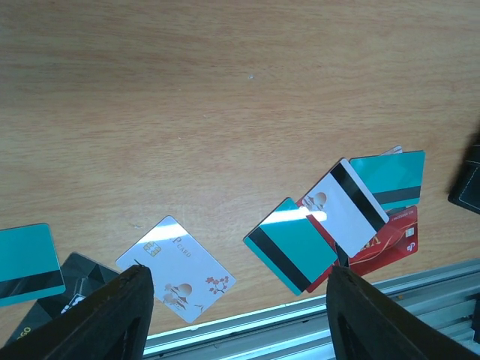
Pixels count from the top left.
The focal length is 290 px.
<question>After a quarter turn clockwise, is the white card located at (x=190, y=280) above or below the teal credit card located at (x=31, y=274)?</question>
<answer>Below.</answer>
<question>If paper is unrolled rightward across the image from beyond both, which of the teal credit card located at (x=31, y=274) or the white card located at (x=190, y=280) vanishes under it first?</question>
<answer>The teal credit card.</answer>
